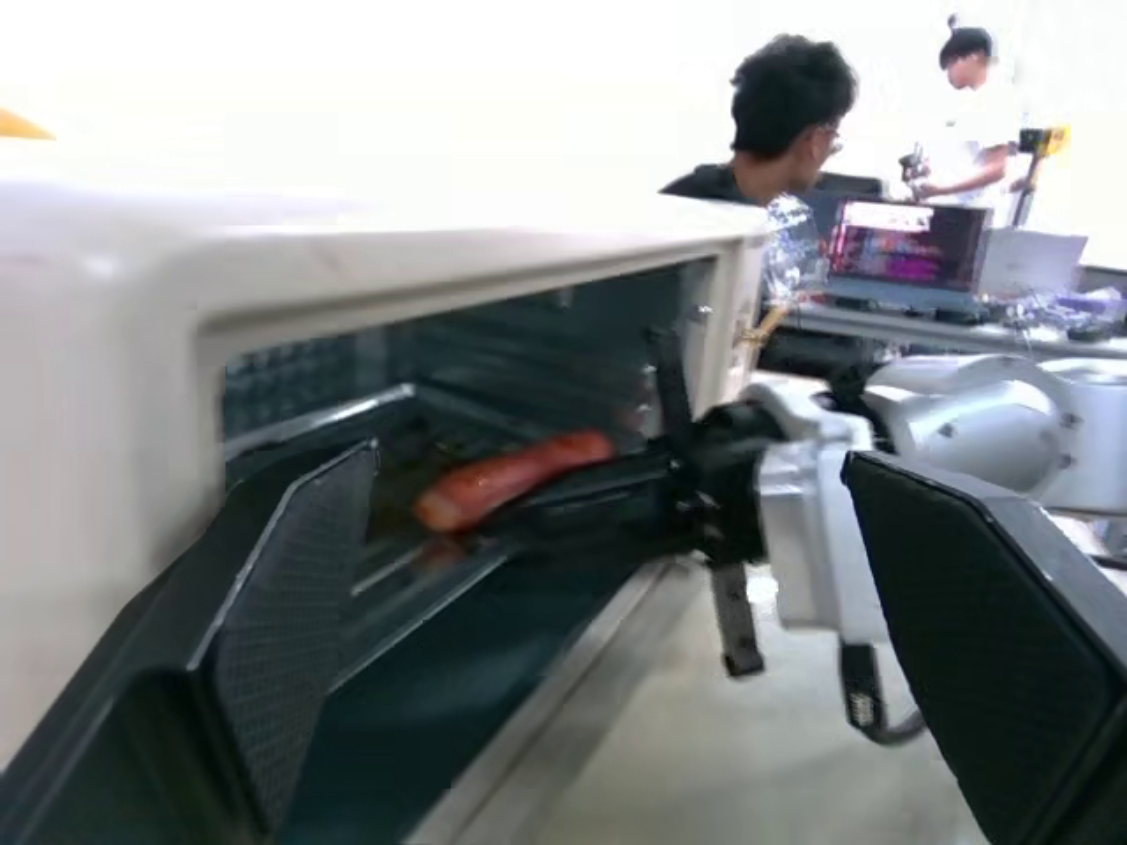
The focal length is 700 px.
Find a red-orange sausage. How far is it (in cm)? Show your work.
Position in the image: (513, 477)
Edges: (420, 520), (598, 431)
Size in pixels = sqrt((598 - 420)^2 + (520 - 431)^2) = 199 px
Physical size: about 8.0 cm
Depth = focal length * physical size / size in pixels = 700 * 8.0 / 199 = 28.1 cm
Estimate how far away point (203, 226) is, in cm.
9.1
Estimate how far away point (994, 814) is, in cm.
6.9
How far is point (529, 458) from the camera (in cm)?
26.7
